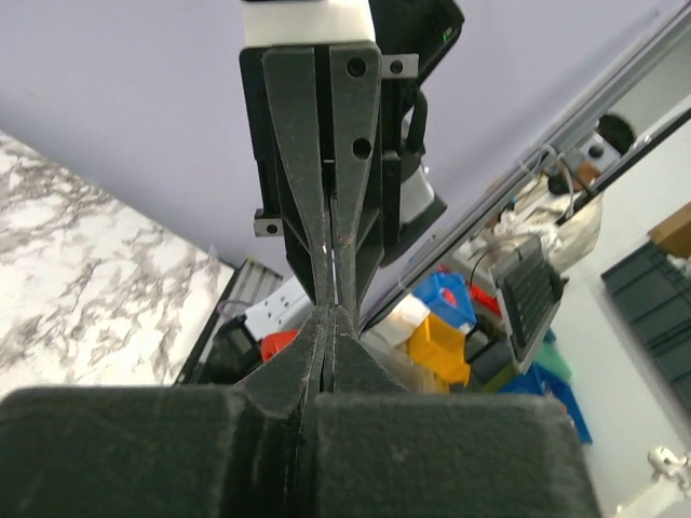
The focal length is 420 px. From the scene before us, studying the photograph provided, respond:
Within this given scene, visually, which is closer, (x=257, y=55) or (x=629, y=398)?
(x=257, y=55)

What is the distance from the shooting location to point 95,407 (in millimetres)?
33

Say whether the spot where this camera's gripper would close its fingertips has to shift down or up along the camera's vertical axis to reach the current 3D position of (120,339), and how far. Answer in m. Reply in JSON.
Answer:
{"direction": "down", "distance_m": 0.096}

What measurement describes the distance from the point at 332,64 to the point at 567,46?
62.8cm

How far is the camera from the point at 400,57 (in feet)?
0.622

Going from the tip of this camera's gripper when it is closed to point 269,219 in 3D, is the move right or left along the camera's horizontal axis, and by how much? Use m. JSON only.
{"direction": "left", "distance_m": 0.036}

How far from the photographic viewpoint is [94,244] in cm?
72.3

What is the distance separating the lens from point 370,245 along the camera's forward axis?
0.219 metres

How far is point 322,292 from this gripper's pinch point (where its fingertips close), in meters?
0.016

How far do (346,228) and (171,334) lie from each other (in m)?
0.624

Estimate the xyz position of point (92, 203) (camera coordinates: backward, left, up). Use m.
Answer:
(-0.777, 0.475, 0.113)

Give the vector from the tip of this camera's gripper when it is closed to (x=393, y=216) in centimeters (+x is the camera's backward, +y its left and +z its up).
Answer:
(-7.3, -3.0, 4.4)

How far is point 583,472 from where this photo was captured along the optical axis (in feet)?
0.099

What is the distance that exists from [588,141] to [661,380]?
6.315 feet

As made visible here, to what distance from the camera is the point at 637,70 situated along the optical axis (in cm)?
62.1

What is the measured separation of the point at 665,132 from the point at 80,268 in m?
0.862

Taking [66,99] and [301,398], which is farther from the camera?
[66,99]

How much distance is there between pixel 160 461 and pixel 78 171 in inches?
38.95

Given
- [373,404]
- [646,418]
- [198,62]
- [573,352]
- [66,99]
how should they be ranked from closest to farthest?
1. [373,404]
2. [198,62]
3. [66,99]
4. [646,418]
5. [573,352]

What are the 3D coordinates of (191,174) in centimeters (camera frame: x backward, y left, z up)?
(-82.6, 30.7, 17.6)

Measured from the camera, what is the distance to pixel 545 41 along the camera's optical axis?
0.635 metres

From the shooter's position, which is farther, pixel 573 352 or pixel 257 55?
pixel 573 352

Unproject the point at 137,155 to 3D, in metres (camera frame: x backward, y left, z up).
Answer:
(-0.812, 0.408, 0.209)

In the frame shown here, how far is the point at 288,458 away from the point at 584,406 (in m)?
2.710

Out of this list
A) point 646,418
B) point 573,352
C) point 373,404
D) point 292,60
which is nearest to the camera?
point 373,404

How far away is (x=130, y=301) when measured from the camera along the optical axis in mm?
695

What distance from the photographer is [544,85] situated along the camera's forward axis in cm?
67.2
